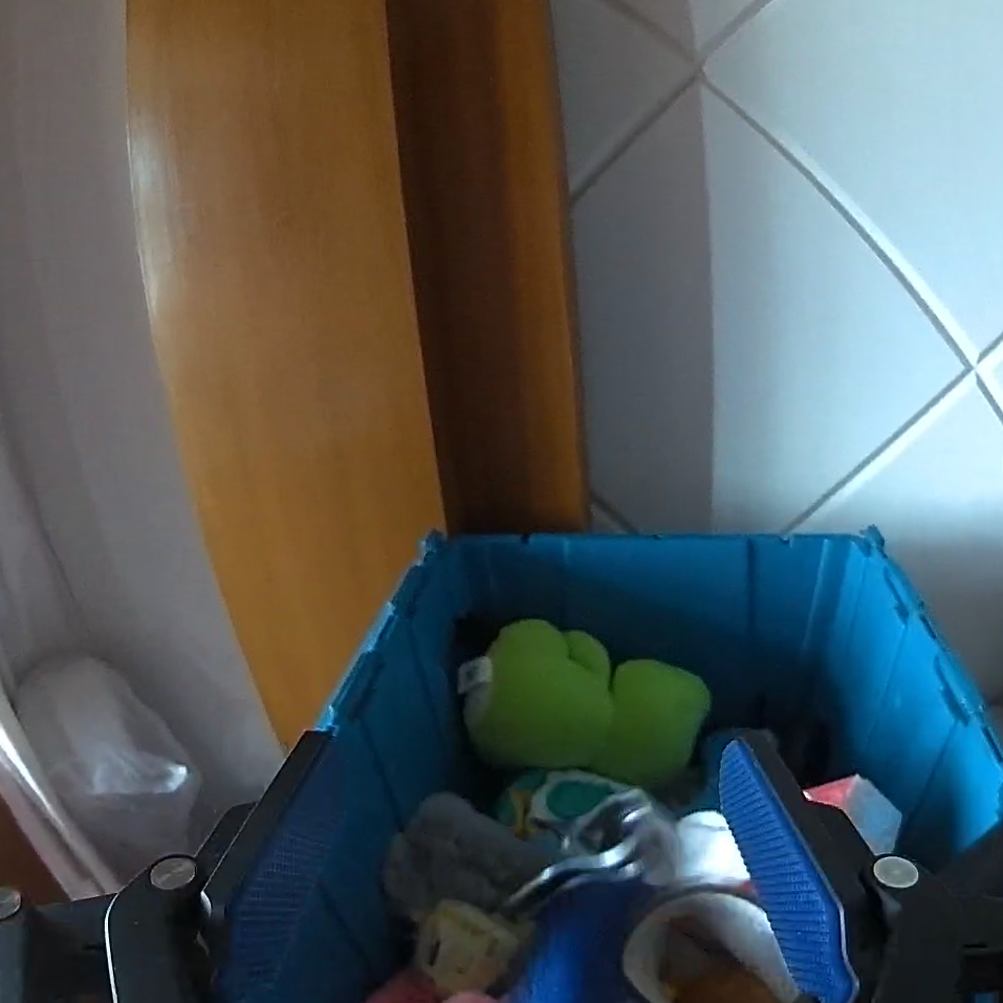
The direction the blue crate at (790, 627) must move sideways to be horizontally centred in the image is left.
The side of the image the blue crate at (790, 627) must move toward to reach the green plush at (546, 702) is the left.
